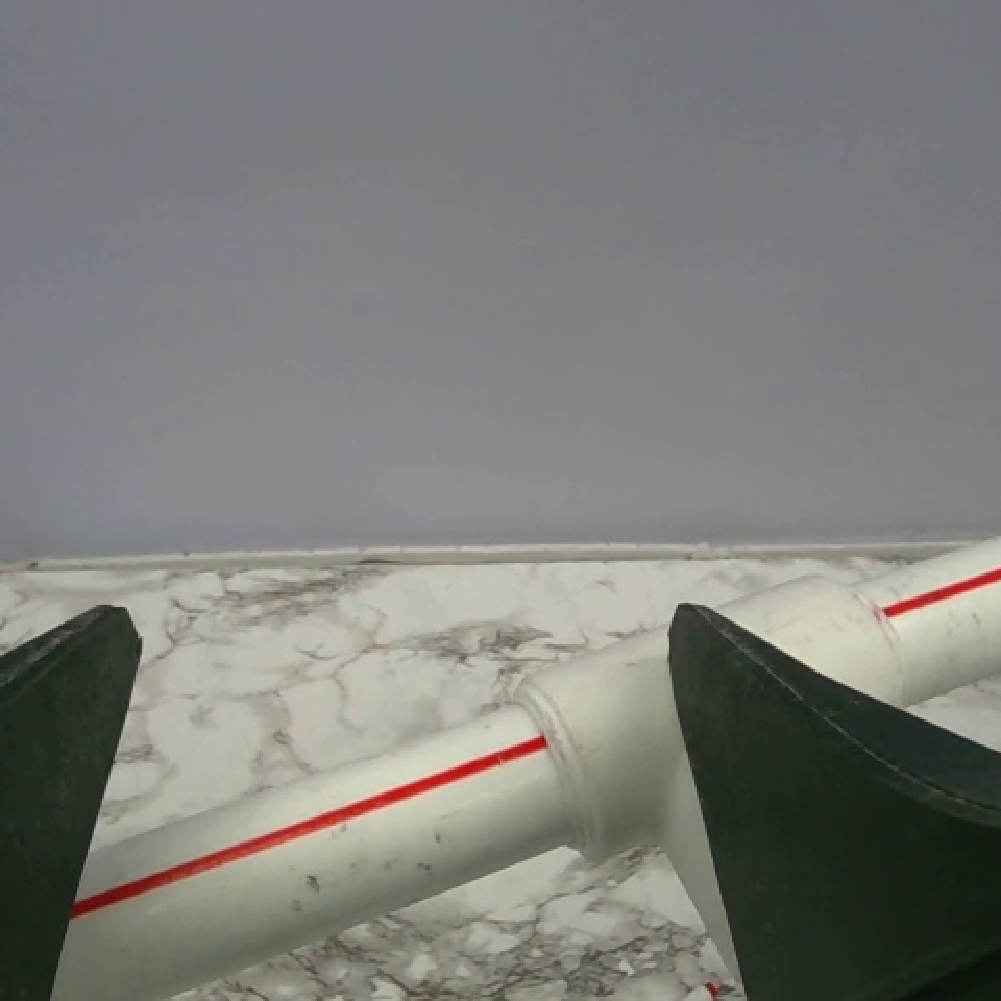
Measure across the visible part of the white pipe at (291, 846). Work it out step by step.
Physical span ≈ 2.2 cm
Endpoints: (271, 791), (325, 935)
Span in pixels = sqrt((325 - 271)^2 + (935 - 791)^2) = 154 px
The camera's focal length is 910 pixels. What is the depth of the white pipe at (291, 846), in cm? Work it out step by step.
Distance from the camera = focal length * physical span / span in pixels = 910 * 2.2 / 154 = 13.0 cm
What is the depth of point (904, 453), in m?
0.65
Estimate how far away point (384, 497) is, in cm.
68.4
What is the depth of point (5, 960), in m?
0.10
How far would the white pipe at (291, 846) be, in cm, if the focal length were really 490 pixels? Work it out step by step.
Distance from the camera = focal length * physical span / span in pixels = 490 * 2.2 / 154 = 7.0 cm
